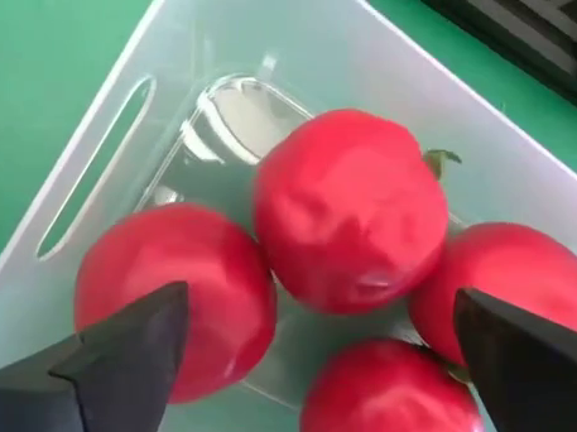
Which would a vertical shutter slit moving right-to-left across the frame expose first, the red tomato located at (x=176, y=244) or the red fruit located at (x=389, y=406)? the red fruit
Would the claim 'the red tomato located at (x=176, y=244) sits to the left of the red fruit located at (x=389, y=406) from the camera's view' be accurate? yes
